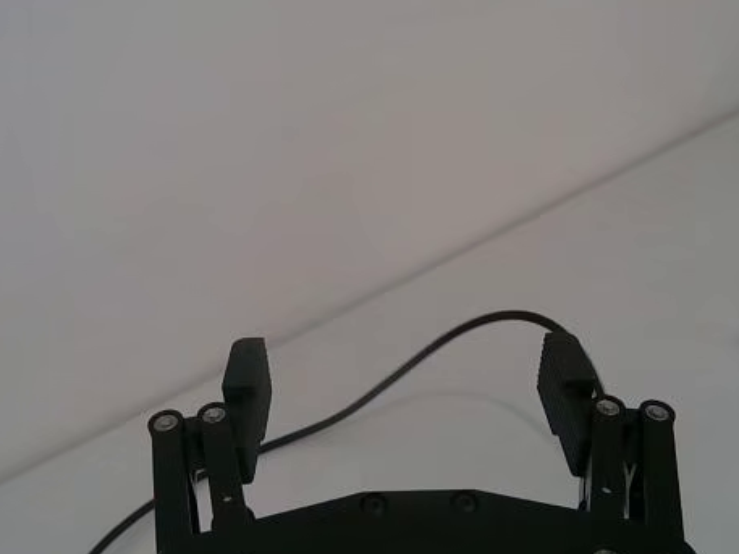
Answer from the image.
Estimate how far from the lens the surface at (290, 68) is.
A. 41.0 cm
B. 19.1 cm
A. 41.0 cm
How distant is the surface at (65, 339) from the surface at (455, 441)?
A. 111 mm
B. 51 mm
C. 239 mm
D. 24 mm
C. 239 mm
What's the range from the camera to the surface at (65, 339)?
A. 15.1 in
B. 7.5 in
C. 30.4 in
A. 15.1 in
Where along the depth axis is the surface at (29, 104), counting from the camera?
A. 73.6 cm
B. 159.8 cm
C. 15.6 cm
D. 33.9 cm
D. 33.9 cm
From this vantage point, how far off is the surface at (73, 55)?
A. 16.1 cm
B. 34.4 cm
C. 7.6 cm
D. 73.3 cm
B. 34.4 cm
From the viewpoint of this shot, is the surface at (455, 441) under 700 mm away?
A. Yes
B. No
A. Yes
